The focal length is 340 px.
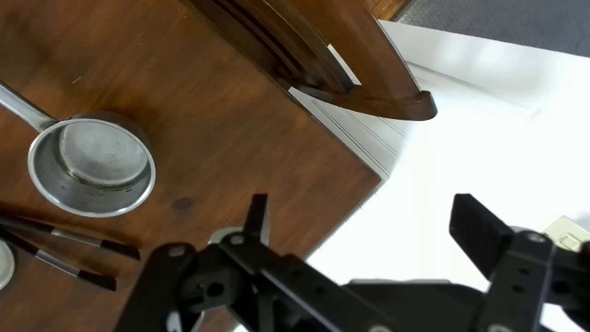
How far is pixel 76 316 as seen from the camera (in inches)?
26.81

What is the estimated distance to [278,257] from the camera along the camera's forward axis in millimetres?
99

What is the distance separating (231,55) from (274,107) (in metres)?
0.111

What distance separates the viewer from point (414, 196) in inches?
28.01

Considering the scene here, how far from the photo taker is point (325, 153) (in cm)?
65.5

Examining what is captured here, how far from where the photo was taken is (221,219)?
0.661m

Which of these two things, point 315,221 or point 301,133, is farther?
point 315,221

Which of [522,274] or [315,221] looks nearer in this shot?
[522,274]

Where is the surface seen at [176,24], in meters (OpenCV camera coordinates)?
(-0.171, -0.203, 0.481)

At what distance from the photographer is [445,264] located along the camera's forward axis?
0.625m

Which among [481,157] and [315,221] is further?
[315,221]

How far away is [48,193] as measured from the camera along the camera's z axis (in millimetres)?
463

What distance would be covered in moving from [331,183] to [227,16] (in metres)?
0.366

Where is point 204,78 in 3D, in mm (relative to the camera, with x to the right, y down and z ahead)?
(-144, -139, 527)

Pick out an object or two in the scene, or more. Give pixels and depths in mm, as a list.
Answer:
- steel pot (51,180): 479 mm

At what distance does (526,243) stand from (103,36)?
0.532m

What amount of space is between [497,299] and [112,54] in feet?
1.765

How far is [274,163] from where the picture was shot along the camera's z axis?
63.4cm
